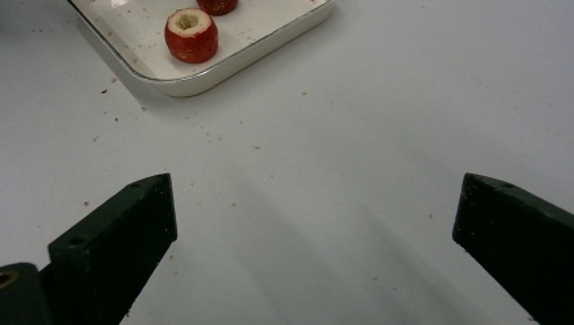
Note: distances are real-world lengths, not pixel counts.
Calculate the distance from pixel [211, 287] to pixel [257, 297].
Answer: 0.7 in
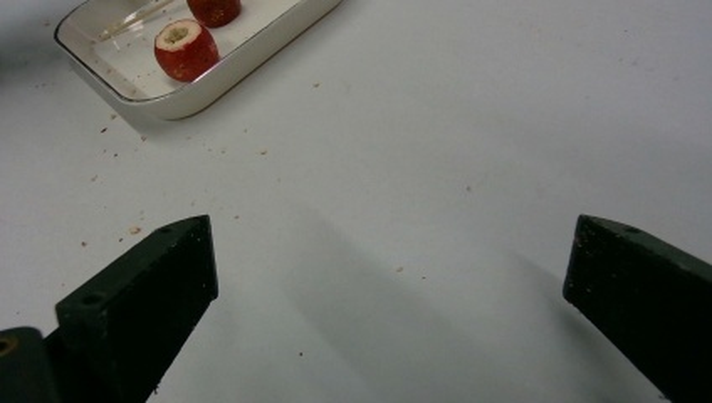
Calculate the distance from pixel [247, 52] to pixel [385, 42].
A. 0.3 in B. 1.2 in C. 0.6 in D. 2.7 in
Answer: D. 2.7 in
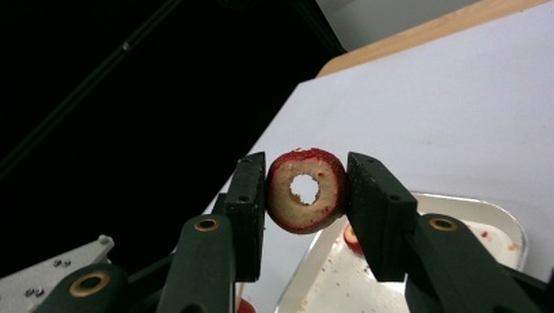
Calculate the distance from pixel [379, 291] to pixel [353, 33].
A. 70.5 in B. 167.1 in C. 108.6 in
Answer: A. 70.5 in
